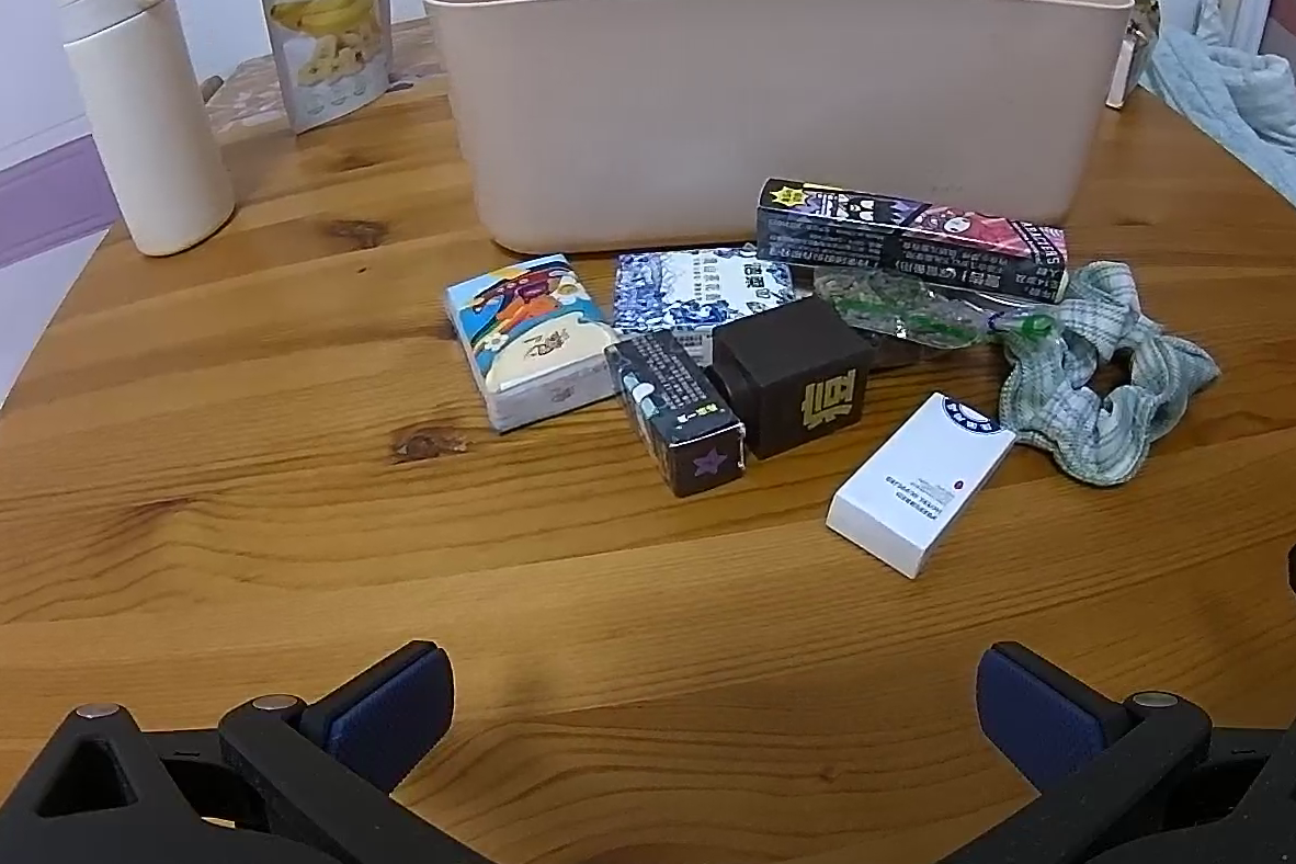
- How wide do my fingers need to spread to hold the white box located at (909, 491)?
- About 3.0 cm
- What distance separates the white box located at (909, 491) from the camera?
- About 23.0 cm
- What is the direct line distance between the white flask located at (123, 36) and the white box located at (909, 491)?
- About 39.6 cm
